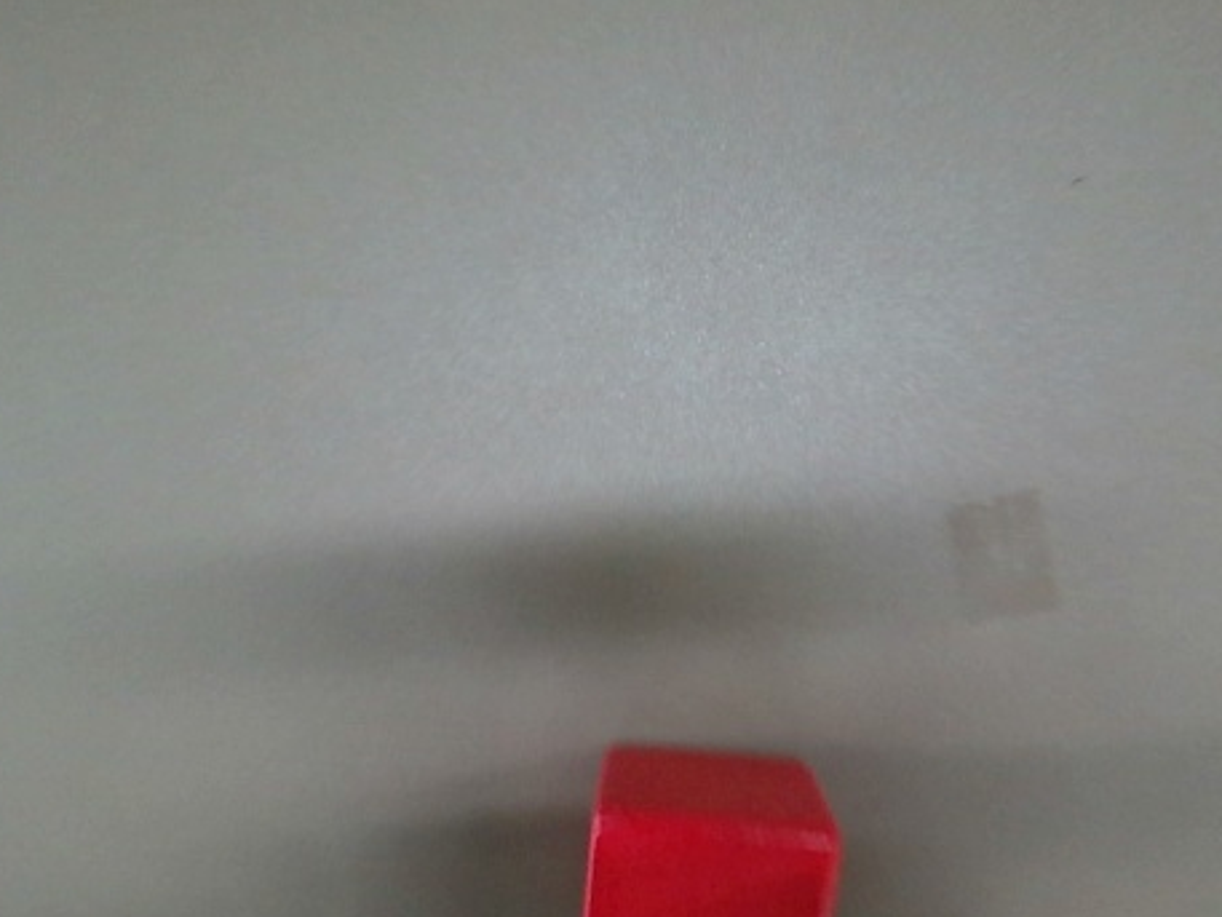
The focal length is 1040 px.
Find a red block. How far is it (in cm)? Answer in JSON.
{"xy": [715, 843], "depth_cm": 20.2}
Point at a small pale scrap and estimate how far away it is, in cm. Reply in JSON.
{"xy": [998, 541], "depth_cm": 25.0}
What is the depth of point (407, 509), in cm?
24.3
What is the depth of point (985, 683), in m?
0.256
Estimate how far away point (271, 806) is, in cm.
25.3
